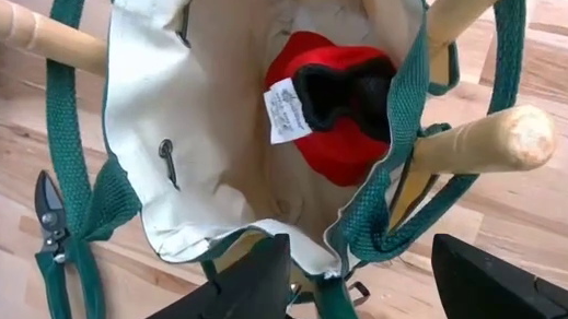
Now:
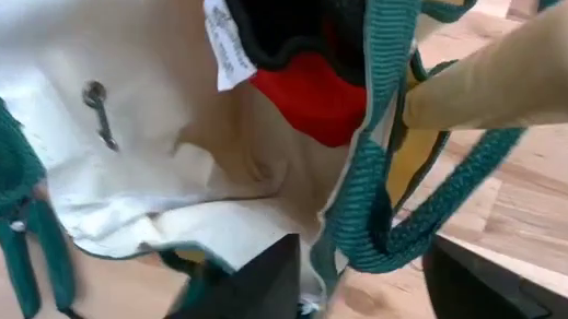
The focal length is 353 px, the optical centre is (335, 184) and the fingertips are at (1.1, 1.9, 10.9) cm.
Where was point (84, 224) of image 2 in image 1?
[166, 245]
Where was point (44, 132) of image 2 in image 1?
[139, 178]
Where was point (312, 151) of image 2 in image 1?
[324, 191]
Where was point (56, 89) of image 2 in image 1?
[144, 146]
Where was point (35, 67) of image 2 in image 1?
[133, 130]
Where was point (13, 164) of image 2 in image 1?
[118, 201]
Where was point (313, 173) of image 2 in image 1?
[323, 208]
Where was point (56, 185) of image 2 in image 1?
[146, 216]
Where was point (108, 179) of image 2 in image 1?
[178, 212]
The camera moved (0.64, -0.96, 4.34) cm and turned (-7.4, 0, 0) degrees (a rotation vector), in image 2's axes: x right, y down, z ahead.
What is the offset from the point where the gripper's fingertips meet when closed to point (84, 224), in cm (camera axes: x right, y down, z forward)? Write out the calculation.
Same point in image 1: (166, 245)
Lens distortion: small
Without the rotation = (166, 245) rotated by (7.4, 0, 0) degrees = (168, 199)
Parallax in x = 168 - 84 = 84 px
Pixels from centre = 168 - 335 = -167 px
Depth = (focal length × move right - pixels from centre × move ahead) / parallax = (353 × 0.64 - (-167) × 4.34) / 84 = (225.92 - (-724.78)) / 84 = 950.7 / 84 = 11.3 cm
Right of the camera = (x - centre x) × depth / focal length = (84 - 335) × 11.3 / 353 = -8.0 cm
Down from the camera = (y - centre y) × depth / focal length = (224 - 184) × 11.3 / 353 = 1.3 cm
Offset = (right, down, depth) - fingertips = (-8.0, 1.3, 11.3) - (1.1, 1.9, 10.9) = (-9.1, -0.6, 0.4) cm
Would the fingertips close on that exact spot? no
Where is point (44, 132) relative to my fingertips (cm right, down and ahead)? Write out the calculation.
Same point in image 1: (139, 178)
Lens distortion: small
Without the rotation = (139, 178) rotated by (7.4, 0, 0) degrees = (137, 132)
Parallax in x = 137 - 44 = 93 px
Pixels from centre = 137 - 335 = -198 px
Depth = (focal length × move right - pixels from centre × move ahead) / parallax = (353 × 0.64 - (-198) × 4.34) / 93 = (225.92 - (-859.32)) / 93 = 1085.24 / 93 = 11.7 cm
Right of the camera = (x - centre x) × depth / focal length = (44 - 335) × 11.7 / 353 = -9.6 cm
Down from the camera = (y - centre y) × depth / focal length = (132 - 184) × 11.7 / 353 = -1.7 cm
Offset = (right, down, depth) - fingertips = (-9.6, -1.7, 11.7) - (1.1, 1.9, 10.9) = (-10.7, -3.6, 0.8) cm
Would the fingertips close on that exact spot? no
